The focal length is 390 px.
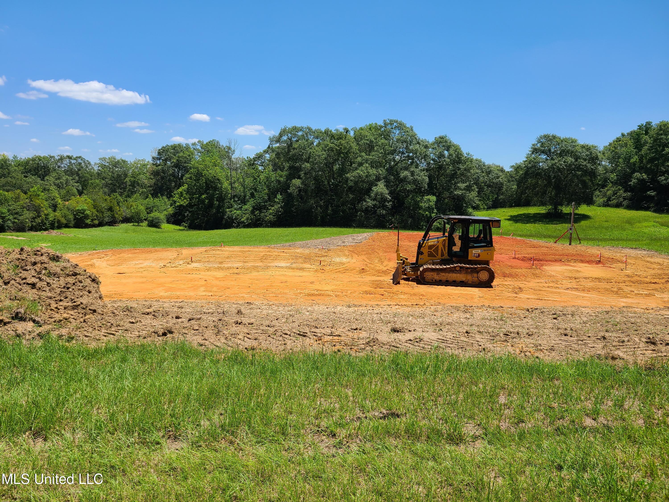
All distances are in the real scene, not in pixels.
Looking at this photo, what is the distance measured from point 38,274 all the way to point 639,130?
3866 inches

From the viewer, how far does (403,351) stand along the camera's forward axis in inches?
322

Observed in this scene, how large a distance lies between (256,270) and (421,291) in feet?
31.6

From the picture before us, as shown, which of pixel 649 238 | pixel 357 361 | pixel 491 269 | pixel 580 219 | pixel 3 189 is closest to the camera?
pixel 357 361

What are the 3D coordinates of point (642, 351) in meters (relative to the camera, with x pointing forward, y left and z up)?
(8.18, -6.48, -2.11)

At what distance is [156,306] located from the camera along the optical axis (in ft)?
39.3

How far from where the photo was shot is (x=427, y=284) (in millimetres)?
17375

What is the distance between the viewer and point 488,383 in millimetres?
6090

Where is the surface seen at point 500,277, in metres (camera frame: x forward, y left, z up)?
(19.86, -8.50, -1.34)

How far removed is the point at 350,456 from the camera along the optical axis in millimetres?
4199

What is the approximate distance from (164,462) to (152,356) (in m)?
3.37

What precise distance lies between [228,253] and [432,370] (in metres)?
21.7

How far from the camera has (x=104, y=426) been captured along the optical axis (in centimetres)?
461

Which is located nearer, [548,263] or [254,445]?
[254,445]

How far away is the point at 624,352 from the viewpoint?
8102mm

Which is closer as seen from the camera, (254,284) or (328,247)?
(254,284)

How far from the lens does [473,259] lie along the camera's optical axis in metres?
17.2

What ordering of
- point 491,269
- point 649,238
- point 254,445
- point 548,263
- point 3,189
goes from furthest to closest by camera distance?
point 3,189 > point 649,238 > point 548,263 > point 491,269 > point 254,445

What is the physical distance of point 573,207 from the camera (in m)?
32.2

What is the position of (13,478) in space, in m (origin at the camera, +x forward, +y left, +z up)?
(3.76, 3.10, -2.19)

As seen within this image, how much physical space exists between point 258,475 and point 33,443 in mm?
2662

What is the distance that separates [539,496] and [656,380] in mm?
4230

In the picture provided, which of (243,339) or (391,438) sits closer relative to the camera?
(391,438)
